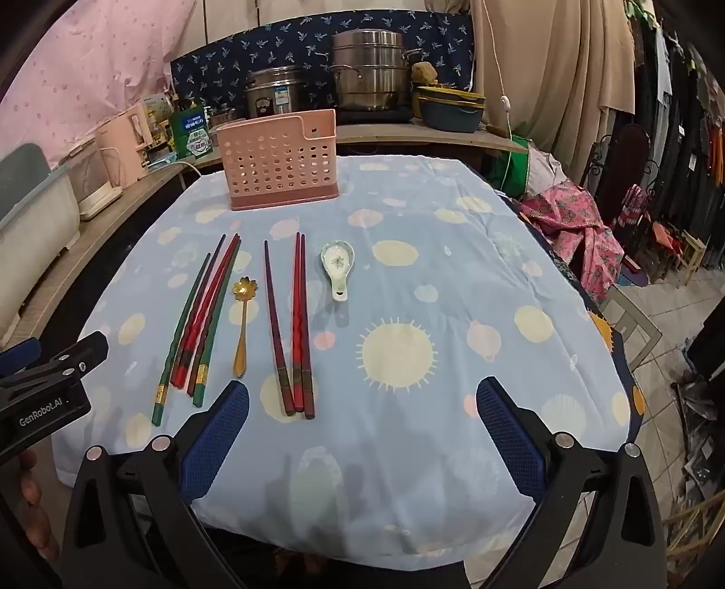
Question: How far into the scene is point [307, 374], counting from the camera? Give it in centimeters. Number only.
Answer: 21.4

Question: How far into the scene is point [405, 140], counting from the camera? Give it in centimeters. Number only.
Answer: 69.9

Question: How far into the scene is point [456, 124], counting from the camera? Give it in centimeters. Number only.
Answer: 74.1

Question: How far into the scene is point [294, 160], counting from the camera? Give it in centimeters. Number only.
Answer: 38.1

Question: How far into the scene is point [508, 525], counting from the camera? Give it in centimeters. Number only.
Answer: 12.8

Question: How far into the scene is point [532, 127], counting from the camera? Give it in centimeters. Number only.
Answer: 99.4

Question: distance camera point [231, 370]
Give it in centimeters. Number only.
Answer: 22.0

